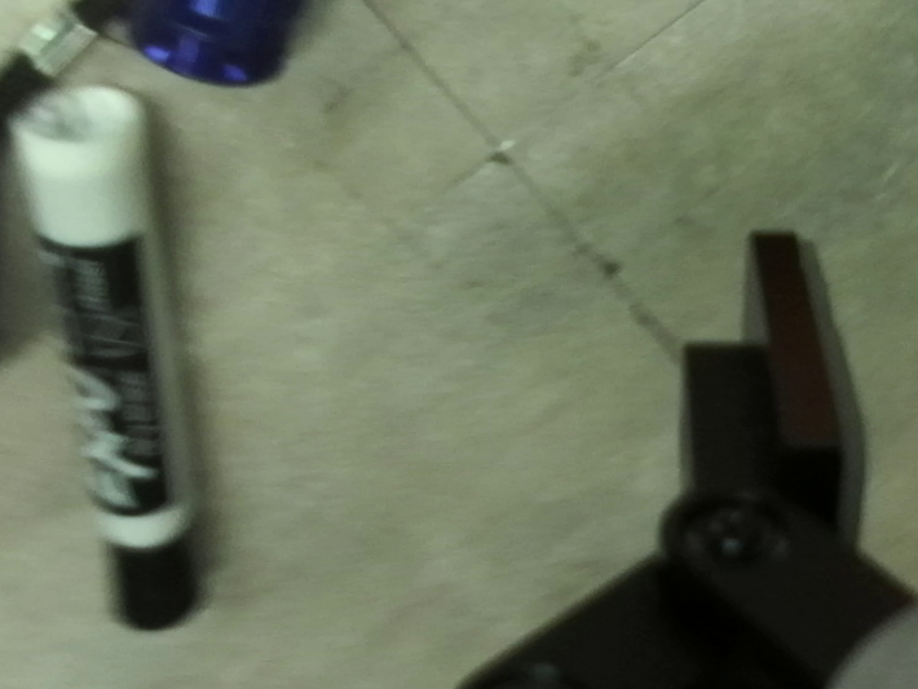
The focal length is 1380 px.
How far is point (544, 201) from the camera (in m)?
0.26
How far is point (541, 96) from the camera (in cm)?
24.8
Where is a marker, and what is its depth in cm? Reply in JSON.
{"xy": [74, 131], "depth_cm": 20.9}
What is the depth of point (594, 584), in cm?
34.2
